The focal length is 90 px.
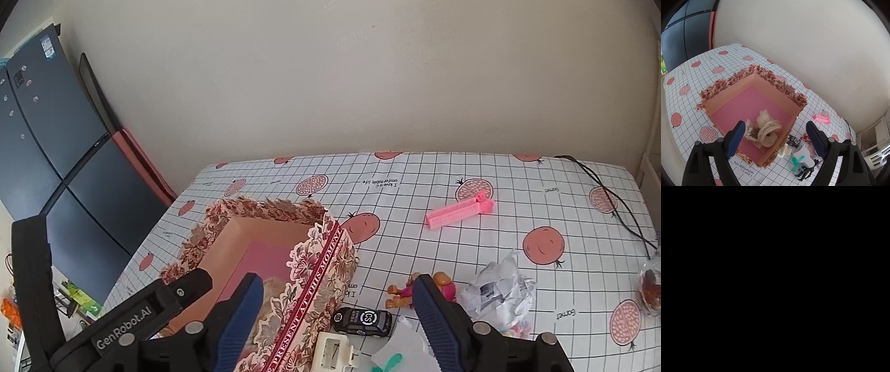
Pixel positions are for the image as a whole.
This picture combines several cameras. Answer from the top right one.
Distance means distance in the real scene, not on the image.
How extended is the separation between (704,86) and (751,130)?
0.970 ft

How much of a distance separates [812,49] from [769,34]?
1.067 feet

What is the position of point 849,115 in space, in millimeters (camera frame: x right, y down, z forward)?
(560, 131, 471)

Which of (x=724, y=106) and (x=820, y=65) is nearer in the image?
(x=724, y=106)

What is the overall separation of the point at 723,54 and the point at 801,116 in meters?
0.608

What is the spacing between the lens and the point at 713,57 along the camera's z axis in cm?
42.8

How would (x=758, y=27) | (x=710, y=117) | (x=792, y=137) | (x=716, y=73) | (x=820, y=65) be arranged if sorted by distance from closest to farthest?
(x=710, y=117) → (x=792, y=137) → (x=716, y=73) → (x=820, y=65) → (x=758, y=27)

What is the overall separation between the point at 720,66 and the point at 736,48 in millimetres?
291

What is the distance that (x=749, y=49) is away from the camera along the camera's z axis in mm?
592

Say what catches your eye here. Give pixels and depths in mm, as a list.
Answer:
- floral gift box (782, 84): 289 mm

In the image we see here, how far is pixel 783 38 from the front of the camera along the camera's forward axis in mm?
488

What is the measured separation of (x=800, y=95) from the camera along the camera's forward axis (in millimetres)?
271

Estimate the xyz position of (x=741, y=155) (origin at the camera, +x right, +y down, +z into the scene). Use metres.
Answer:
(-0.064, 0.108, 0.133)

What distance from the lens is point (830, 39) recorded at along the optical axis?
1.086ft

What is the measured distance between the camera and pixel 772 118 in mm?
262

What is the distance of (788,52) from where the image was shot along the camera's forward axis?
52.9 cm

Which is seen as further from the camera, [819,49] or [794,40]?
[794,40]

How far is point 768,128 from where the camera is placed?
21.7 centimetres
